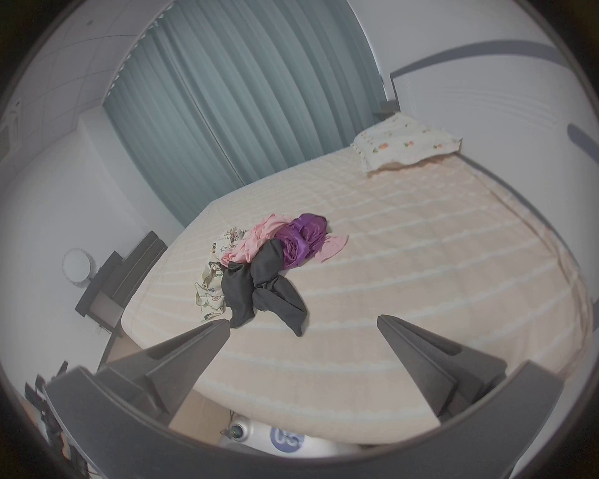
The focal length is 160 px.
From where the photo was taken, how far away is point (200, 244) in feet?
2.864

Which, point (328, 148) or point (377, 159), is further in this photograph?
point (328, 148)

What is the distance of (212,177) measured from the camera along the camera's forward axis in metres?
1.839

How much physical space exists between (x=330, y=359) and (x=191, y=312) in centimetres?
48.9

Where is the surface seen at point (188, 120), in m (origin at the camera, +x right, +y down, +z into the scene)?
(-1.245, -1.354, 1.337)

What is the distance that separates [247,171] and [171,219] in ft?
5.899

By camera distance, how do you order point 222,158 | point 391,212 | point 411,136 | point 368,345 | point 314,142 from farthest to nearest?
point 222,158 > point 314,142 > point 411,136 > point 391,212 > point 368,345

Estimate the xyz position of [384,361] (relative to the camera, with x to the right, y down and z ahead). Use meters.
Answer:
(0.135, 0.191, 0.200)

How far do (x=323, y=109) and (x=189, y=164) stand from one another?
5.679ft

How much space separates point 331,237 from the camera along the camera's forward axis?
1.462ft

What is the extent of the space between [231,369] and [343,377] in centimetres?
23.8

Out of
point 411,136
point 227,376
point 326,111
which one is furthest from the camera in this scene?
point 326,111

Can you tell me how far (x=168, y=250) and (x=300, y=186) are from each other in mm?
1200

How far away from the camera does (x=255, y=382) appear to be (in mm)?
246

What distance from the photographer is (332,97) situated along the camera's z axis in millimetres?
1130

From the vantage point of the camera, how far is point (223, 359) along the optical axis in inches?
11.96

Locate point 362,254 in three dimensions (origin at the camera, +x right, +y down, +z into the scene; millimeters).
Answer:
(153, 34, 378)

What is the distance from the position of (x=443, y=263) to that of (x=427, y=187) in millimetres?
308

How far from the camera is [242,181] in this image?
6.001ft

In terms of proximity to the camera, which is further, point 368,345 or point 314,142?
point 314,142

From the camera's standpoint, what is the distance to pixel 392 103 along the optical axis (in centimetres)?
90.0

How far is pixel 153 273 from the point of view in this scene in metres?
0.919

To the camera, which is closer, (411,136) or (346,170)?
(411,136)
